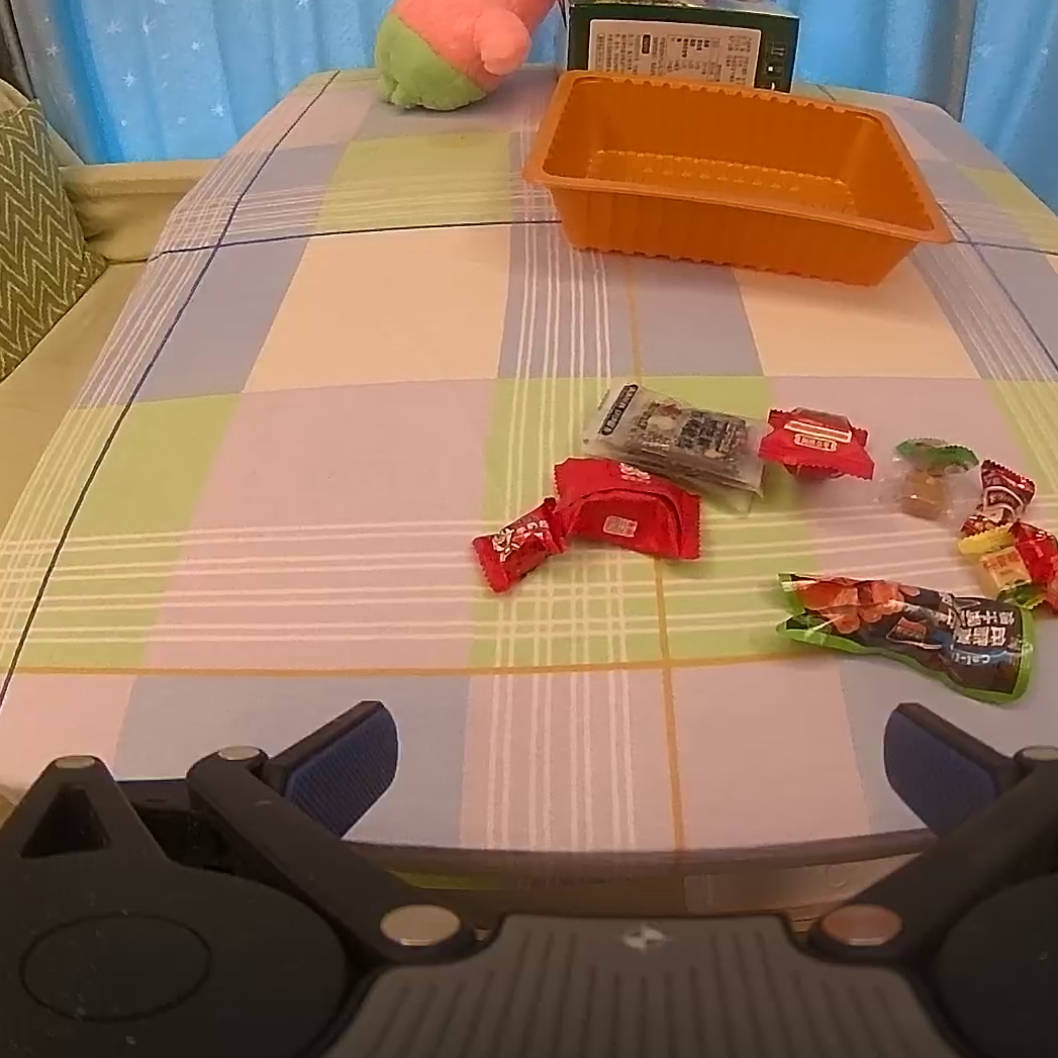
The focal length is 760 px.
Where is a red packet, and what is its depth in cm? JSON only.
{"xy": [619, 504], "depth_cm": 31.6}
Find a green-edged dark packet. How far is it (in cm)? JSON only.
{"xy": [967, 642], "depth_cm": 29.2}
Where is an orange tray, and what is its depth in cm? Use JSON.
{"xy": [810, 176], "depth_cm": 57.6}
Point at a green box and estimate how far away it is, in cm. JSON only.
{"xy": [720, 34], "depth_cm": 55.8}
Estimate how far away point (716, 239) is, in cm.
45.8
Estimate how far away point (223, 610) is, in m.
0.29
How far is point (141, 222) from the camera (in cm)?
100.5
